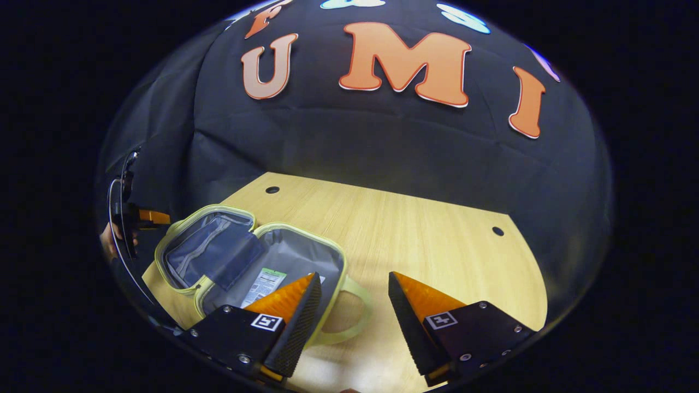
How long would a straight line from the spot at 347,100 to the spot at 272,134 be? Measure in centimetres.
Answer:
31.6 centimetres.
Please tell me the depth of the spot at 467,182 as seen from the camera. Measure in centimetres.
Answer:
48.6 centimetres.
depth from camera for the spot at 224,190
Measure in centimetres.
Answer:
69.8 centimetres.
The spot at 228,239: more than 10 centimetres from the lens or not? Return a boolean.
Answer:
True
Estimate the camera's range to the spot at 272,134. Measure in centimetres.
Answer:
55.4 centimetres.
